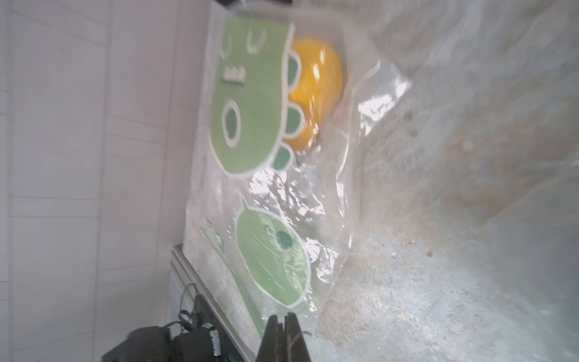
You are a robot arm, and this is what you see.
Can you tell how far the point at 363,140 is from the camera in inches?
The depth is 7.9 in.

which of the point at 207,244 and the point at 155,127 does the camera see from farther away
The point at 155,127 is more distant.

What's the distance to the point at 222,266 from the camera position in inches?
The point at 222,266 sits about 14.8 in away.

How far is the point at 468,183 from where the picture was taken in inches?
Maybe 5.7 in.

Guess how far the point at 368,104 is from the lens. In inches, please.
That's 7.8 in.

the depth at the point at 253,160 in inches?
9.3 in from the camera.

